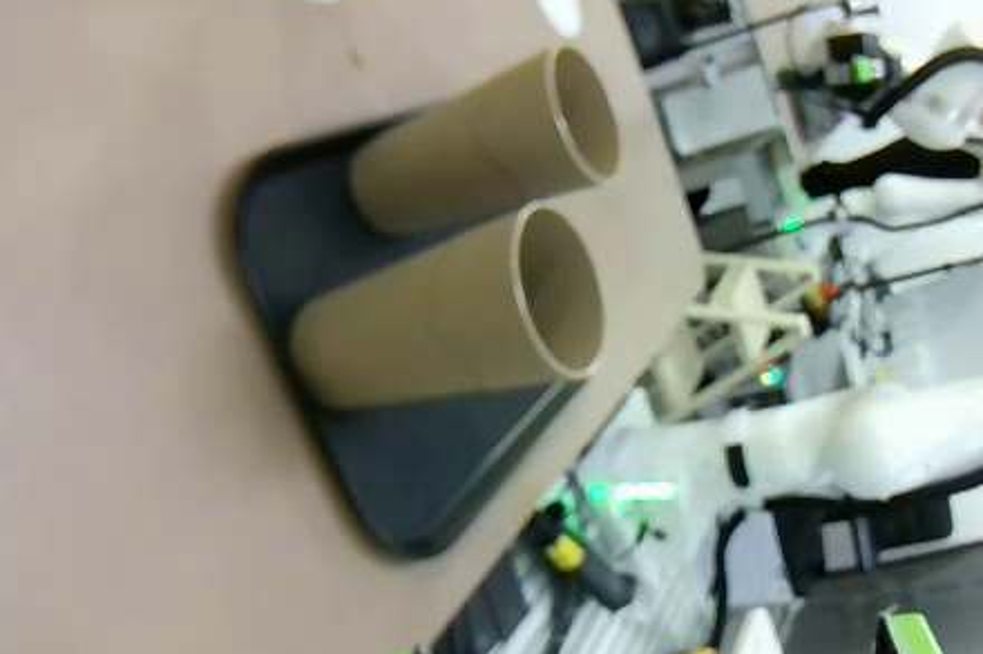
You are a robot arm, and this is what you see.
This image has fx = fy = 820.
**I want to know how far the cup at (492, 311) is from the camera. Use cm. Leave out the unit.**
35.5

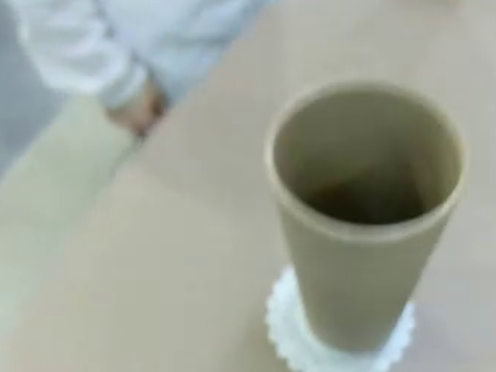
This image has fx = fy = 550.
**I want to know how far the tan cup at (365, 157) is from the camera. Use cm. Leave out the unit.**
28.4

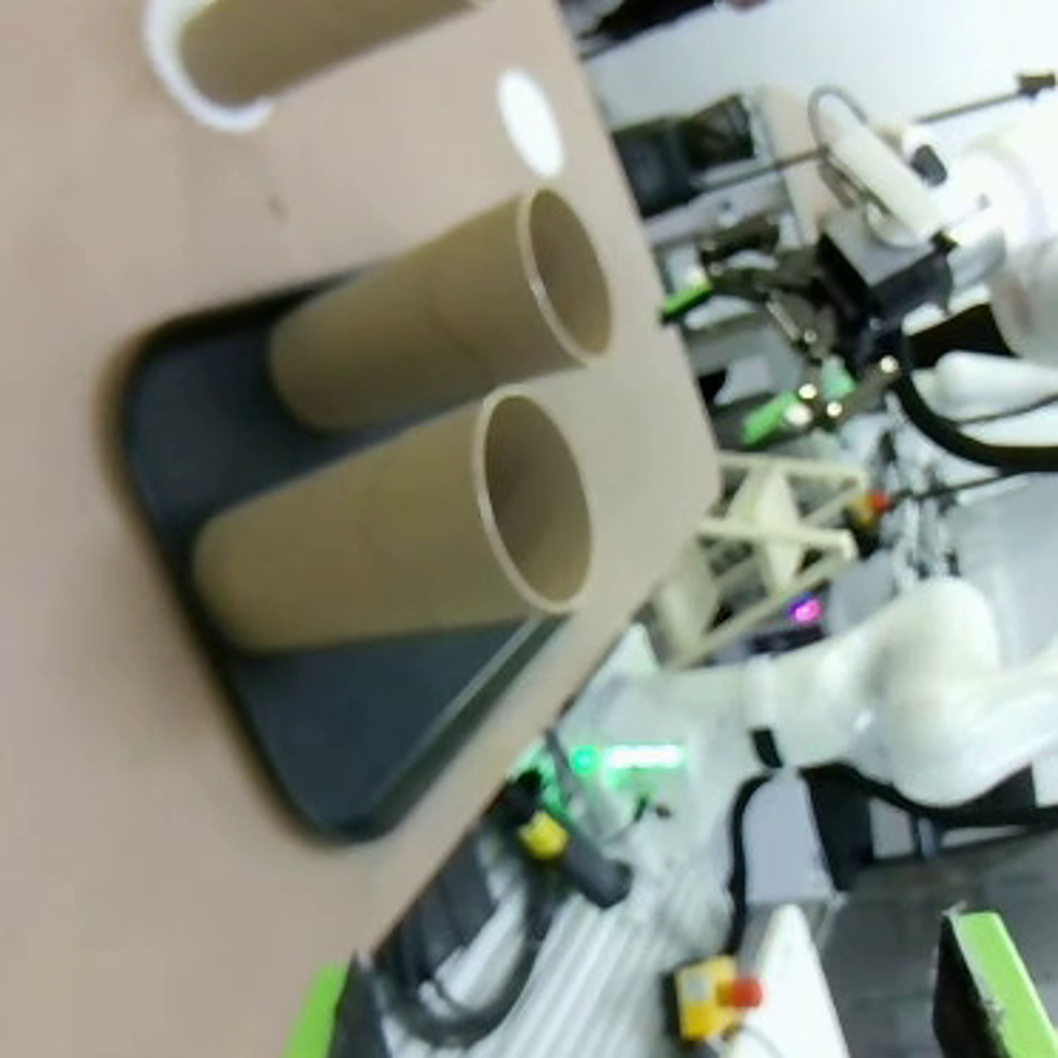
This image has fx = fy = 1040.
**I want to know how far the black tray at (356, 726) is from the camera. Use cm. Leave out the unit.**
50.8

